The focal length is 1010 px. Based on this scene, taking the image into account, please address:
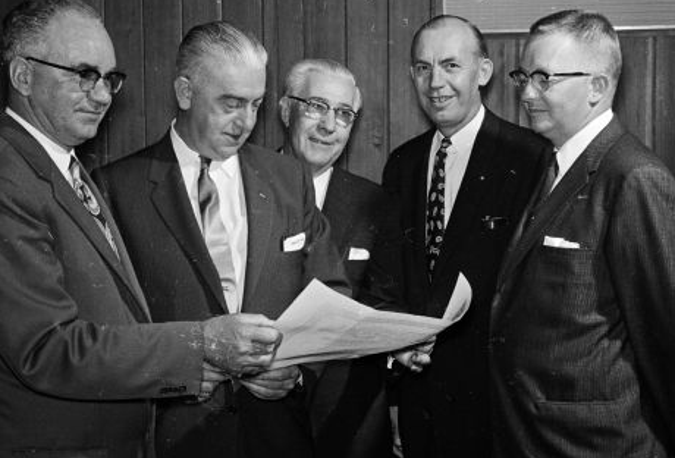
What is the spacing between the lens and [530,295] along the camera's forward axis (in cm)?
247

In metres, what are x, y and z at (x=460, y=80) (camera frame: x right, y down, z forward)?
(0.39, -0.47, 3.19)

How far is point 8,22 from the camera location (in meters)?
2.19

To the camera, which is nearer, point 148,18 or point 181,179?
point 181,179

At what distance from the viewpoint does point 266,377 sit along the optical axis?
7.84 feet

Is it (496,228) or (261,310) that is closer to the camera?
(261,310)

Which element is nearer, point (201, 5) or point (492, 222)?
point (492, 222)

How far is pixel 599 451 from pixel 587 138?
2.53 ft

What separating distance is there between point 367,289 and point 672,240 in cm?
95

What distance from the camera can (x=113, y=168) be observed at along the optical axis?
8.57ft

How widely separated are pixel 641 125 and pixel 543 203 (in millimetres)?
1339

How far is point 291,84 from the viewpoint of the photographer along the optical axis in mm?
3287

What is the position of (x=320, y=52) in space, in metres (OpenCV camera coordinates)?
(-0.07, -0.69, 3.89)

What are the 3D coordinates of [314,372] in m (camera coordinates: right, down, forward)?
(-0.06, 0.40, 2.82)

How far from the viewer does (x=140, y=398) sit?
210 cm

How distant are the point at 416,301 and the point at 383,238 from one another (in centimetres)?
21

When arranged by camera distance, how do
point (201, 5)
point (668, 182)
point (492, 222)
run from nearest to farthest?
point (668, 182) → point (492, 222) → point (201, 5)

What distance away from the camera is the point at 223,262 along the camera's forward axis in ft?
8.19

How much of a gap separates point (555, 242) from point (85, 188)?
3.63 ft

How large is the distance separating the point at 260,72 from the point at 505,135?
0.89 metres

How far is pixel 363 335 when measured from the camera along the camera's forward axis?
2159 millimetres

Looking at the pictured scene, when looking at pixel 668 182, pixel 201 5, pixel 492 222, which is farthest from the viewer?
pixel 201 5

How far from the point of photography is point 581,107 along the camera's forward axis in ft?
8.50
